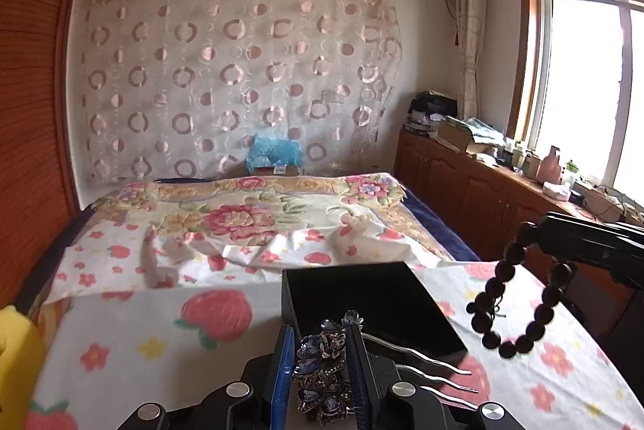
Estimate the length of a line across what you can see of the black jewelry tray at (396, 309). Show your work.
Actual size ~ 14.4 cm
Opposite edges: (281, 291), (444, 316)
Size in the image = sqrt((444 - 281)**2 + (316 - 291)**2) = 165 px
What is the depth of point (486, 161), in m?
1.431
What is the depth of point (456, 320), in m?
0.313
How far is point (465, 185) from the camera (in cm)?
156.2
